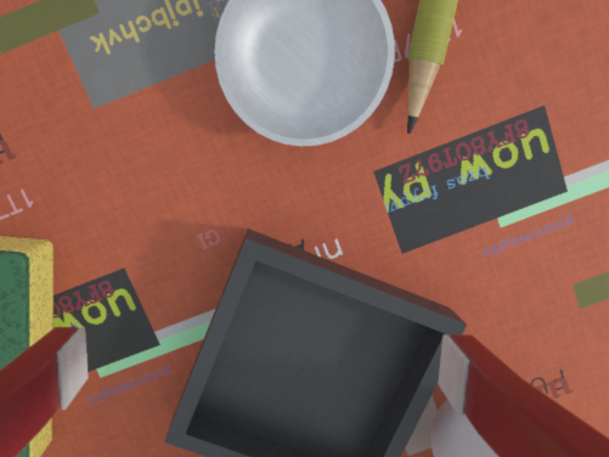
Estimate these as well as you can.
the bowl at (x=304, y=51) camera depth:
24.5 cm.
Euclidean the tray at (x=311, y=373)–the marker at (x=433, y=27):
17.5 cm.
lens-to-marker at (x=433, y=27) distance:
23.6 cm.
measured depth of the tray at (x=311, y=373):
27.5 cm.
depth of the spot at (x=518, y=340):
28.3 cm.
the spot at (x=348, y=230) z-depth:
26.6 cm.
